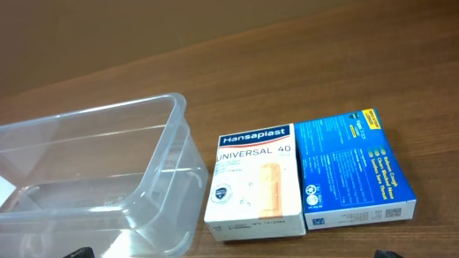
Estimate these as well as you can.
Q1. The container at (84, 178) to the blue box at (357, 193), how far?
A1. 342 mm

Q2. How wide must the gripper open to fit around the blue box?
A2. 76 mm

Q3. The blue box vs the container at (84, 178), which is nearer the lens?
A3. the blue box

